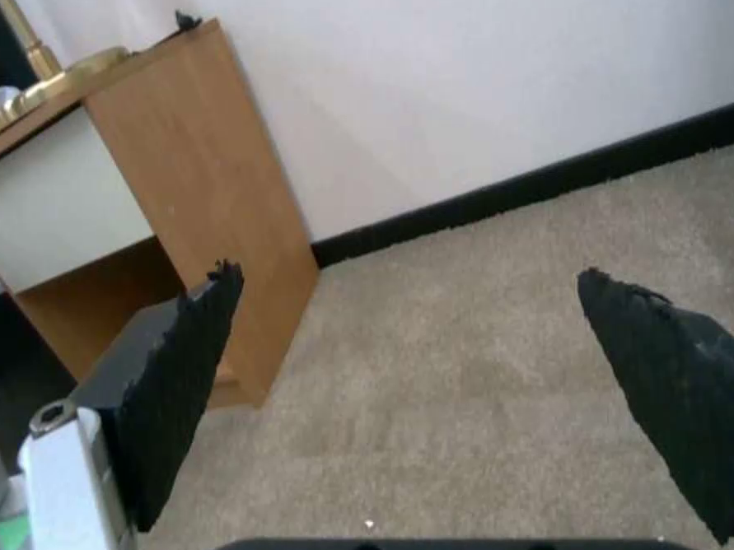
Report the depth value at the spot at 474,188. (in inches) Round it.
About 31 in from the camera.
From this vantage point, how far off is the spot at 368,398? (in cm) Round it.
About 60 cm.
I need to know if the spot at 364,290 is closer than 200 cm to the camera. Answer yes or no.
yes
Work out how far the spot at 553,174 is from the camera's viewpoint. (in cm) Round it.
It's about 72 cm away.
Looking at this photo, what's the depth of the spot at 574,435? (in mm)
Roughly 427 mm.
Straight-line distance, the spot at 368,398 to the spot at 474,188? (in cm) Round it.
approx 38 cm
